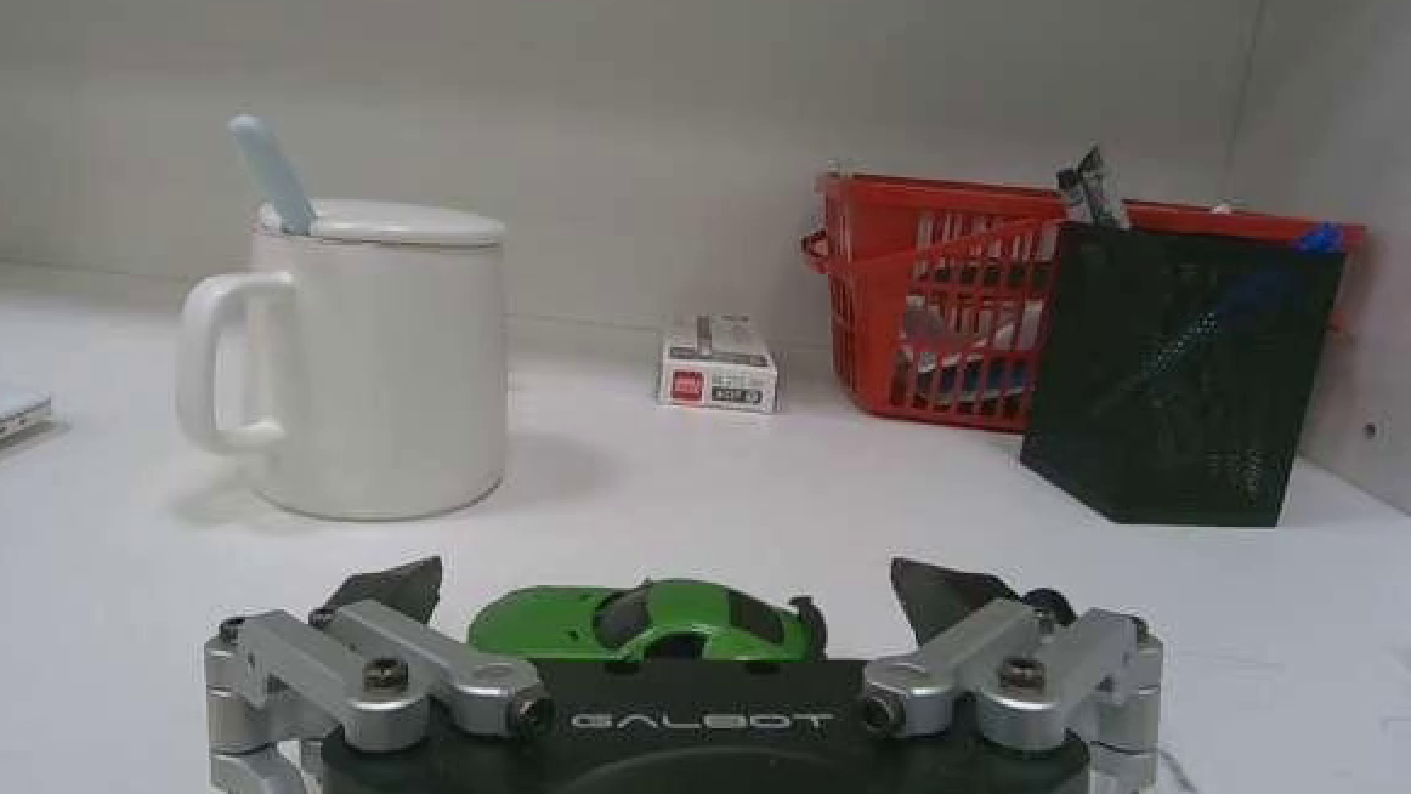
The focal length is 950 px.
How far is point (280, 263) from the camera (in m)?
0.291
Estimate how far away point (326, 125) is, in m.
0.650
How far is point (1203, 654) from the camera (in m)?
0.265
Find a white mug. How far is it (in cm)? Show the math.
Location: (372, 363)
Edge pixels: (178, 359), (503, 359)
Span in pixels = 503 - 178 = 325 px
True span ≈ 10.3 cm
Depth = focal length × true span / span in pixels = 950 × 10.3 / 325 = 30.1 cm
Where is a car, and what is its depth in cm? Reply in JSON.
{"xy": [649, 622], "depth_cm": 20.7}
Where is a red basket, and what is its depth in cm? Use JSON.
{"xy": [950, 316], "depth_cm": 45.1}
